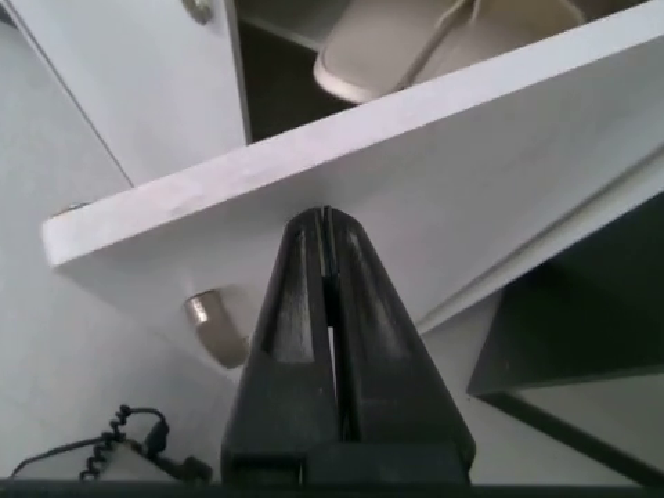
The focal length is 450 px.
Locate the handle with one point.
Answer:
[208,317]

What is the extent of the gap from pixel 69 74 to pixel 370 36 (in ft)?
1.273

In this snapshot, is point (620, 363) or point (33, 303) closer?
point (620, 363)

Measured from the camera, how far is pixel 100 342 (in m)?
0.896

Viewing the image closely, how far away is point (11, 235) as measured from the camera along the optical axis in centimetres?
93.5

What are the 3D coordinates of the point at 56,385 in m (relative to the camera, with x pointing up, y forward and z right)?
(-0.279, 0.871, -0.563)

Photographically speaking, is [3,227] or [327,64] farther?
[3,227]

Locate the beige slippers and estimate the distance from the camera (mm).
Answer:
(432,40), 362 mm

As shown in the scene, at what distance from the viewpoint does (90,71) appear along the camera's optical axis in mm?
489

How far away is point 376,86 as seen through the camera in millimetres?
347

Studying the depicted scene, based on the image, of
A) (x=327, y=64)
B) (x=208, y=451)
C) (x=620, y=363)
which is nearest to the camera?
(x=327, y=64)

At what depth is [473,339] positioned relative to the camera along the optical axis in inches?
37.16

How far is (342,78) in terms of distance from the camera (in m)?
0.343

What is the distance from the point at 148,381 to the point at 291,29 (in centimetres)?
75.7

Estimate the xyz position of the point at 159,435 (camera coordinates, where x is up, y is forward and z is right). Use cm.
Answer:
(-35.9, 84.4, -33.3)

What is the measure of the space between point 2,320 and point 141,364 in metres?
0.325

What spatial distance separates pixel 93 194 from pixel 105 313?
0.269m

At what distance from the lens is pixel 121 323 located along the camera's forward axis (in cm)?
90.0

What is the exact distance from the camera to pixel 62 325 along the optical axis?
35.44 inches
